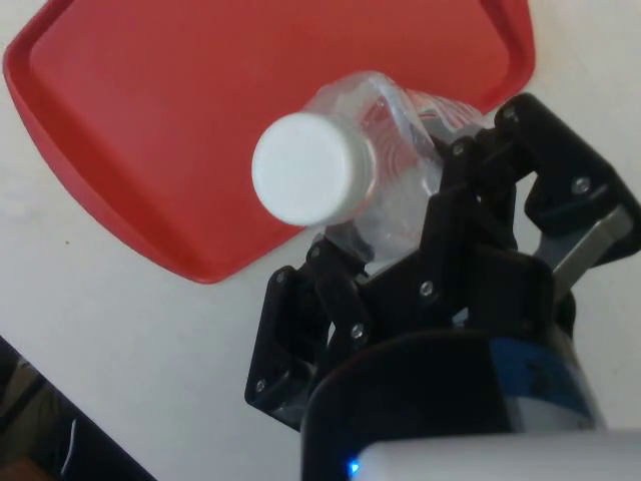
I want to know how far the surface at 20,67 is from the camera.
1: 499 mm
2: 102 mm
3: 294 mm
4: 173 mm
1

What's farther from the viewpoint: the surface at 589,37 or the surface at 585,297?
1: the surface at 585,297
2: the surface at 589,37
1

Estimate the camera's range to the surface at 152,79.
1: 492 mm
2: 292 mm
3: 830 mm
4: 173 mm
1

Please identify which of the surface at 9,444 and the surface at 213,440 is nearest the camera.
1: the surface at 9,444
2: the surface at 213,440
2

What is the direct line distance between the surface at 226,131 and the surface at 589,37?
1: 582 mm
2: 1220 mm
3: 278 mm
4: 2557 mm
3

